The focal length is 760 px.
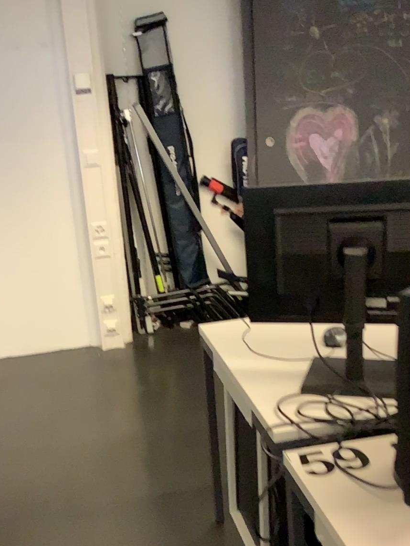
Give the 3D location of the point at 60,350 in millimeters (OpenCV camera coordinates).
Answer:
(-844, 453, 4381)

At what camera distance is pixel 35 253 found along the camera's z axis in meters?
4.24

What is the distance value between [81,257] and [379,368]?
2.53m

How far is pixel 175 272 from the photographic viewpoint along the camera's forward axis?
15.5 feet

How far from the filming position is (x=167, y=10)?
440cm

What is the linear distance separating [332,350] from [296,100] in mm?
2568

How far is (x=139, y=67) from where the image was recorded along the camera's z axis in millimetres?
4411

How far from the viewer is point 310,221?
6.16 feet

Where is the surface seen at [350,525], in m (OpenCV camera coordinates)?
(0.26, 0.45, 1.33)

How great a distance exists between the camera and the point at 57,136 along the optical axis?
4.09 metres

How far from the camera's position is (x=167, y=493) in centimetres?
281

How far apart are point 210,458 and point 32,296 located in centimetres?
204

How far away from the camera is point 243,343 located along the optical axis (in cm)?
225

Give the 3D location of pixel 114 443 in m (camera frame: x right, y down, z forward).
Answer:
(-0.39, 0.74, 3.23)

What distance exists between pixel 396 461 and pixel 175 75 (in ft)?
11.4

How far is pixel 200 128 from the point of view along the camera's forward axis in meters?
4.61
